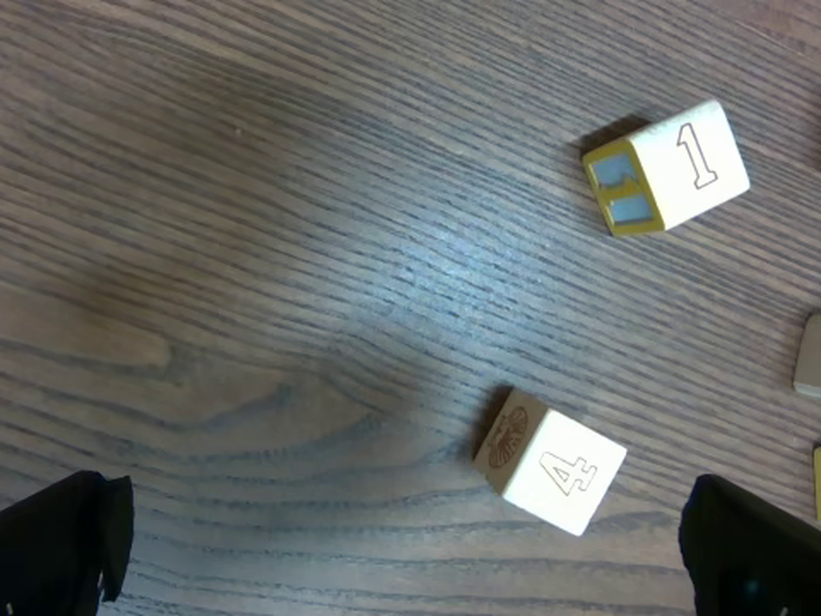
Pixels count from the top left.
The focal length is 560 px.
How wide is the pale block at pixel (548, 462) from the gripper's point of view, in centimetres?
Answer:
3.9
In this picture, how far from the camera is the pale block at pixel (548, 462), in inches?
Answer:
6.4
